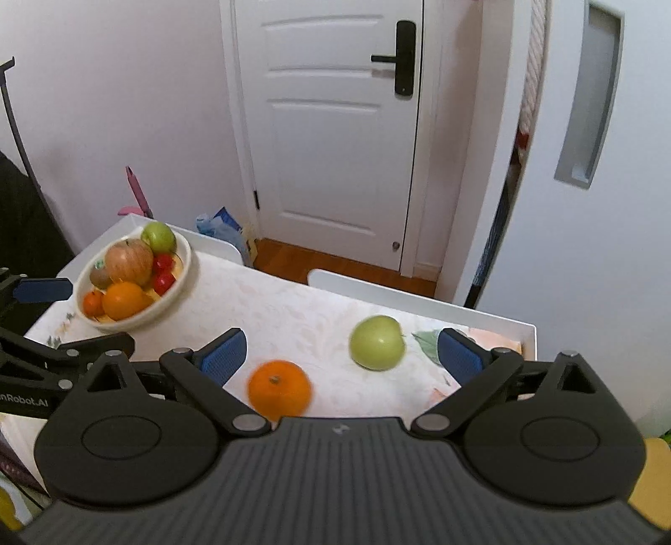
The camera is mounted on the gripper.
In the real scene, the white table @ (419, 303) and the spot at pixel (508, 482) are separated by 0.305 meters, point to point.
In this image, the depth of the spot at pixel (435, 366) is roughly 0.304 meters.
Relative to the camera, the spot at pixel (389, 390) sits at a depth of 0.285 meters.
